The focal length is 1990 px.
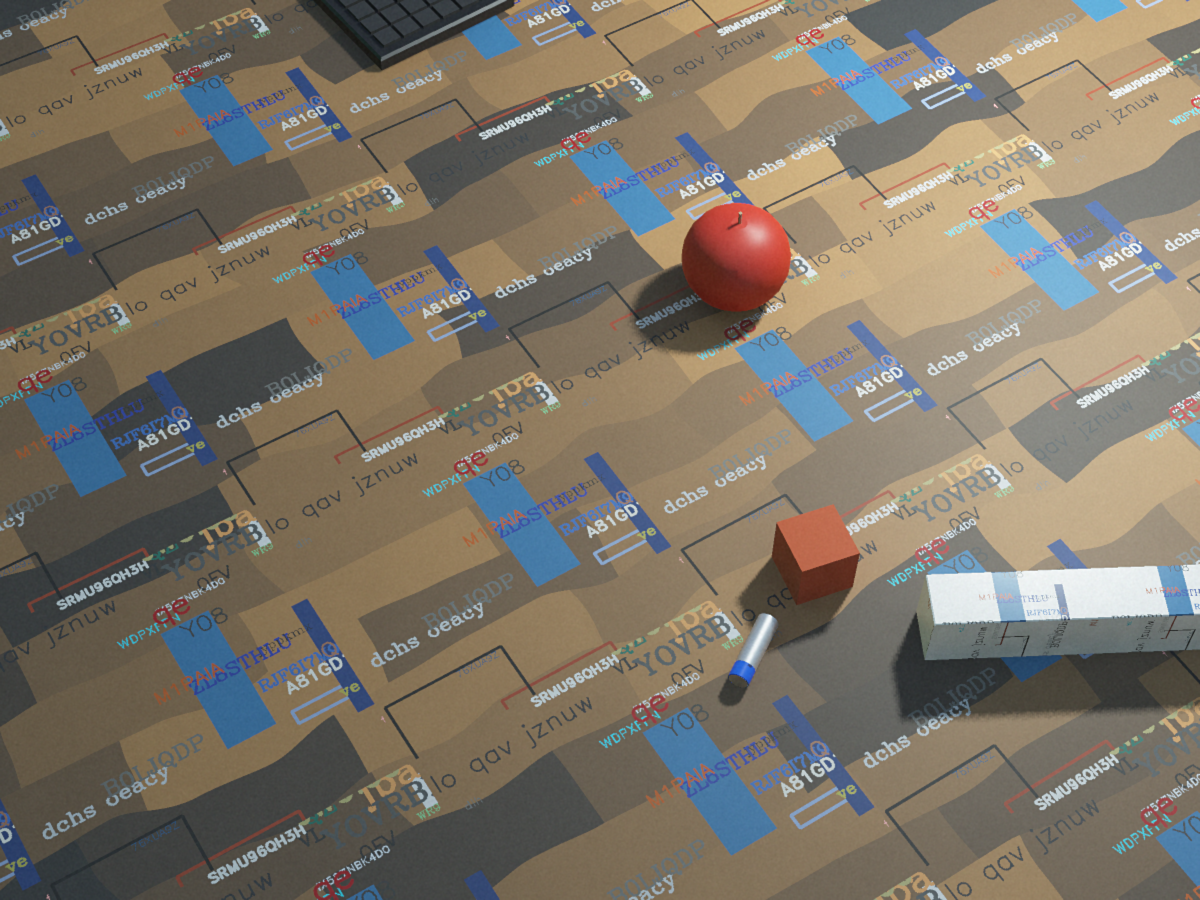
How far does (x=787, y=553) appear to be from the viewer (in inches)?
50.84

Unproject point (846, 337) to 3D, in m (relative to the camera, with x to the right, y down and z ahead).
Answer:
(0.178, -0.081, 1.440)

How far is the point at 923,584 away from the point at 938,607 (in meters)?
0.027

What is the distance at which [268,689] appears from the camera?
1264 millimetres

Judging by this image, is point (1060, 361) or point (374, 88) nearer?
point (1060, 361)

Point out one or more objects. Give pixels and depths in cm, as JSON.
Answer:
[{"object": "battery", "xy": [753, 650], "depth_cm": 126.8}]

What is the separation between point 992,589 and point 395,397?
0.435 meters

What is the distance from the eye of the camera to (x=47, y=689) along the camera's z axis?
1262mm

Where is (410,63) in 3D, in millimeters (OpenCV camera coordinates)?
(-152, -311, 1603)

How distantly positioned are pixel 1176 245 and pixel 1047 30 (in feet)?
0.802

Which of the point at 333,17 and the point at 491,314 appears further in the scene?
the point at 333,17

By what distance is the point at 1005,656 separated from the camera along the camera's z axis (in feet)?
4.206

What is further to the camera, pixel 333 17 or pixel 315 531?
pixel 333 17

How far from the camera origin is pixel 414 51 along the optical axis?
5.261 feet

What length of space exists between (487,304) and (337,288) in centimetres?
11.1

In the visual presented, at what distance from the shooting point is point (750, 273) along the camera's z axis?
4.594 ft

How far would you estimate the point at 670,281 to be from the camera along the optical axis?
146.9cm

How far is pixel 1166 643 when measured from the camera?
1279mm
